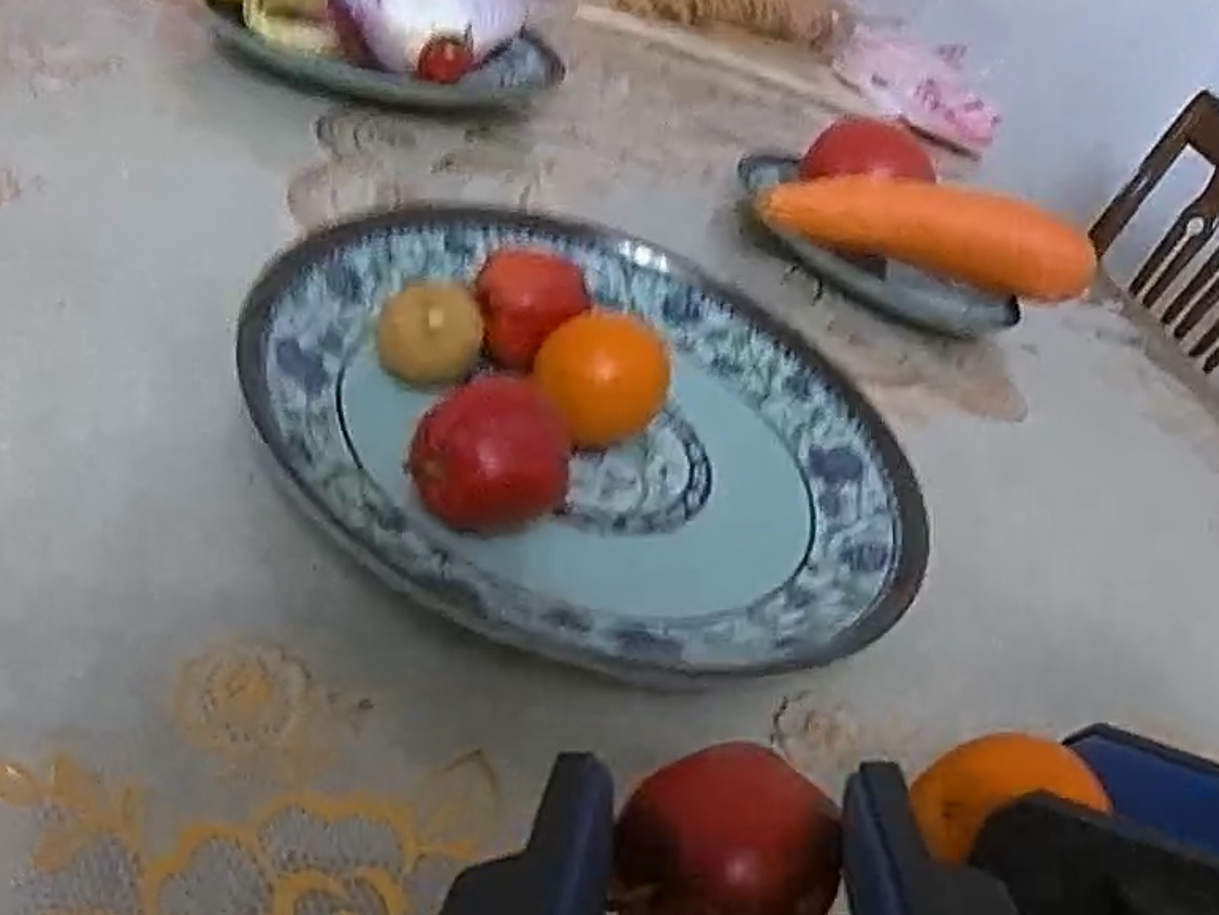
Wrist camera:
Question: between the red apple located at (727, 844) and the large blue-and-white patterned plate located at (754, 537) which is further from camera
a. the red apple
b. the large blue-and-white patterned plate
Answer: b

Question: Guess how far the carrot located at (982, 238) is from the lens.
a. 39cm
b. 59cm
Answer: a

